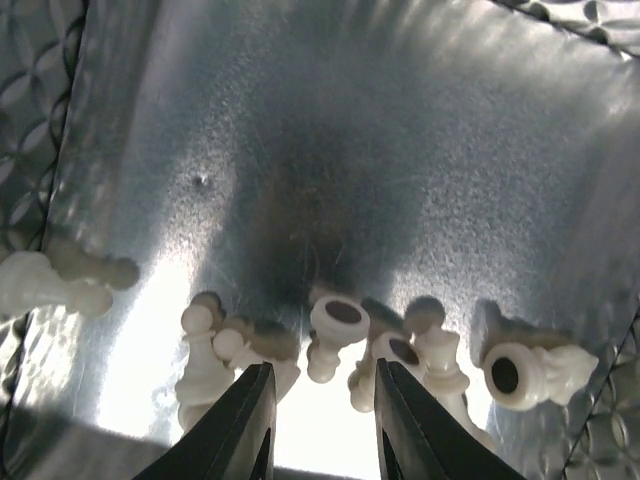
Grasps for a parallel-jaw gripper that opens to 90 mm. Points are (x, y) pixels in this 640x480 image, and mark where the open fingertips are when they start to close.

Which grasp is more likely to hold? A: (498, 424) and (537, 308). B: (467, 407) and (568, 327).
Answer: A

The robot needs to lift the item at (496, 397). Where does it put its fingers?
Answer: [[523, 446], [547, 276]]

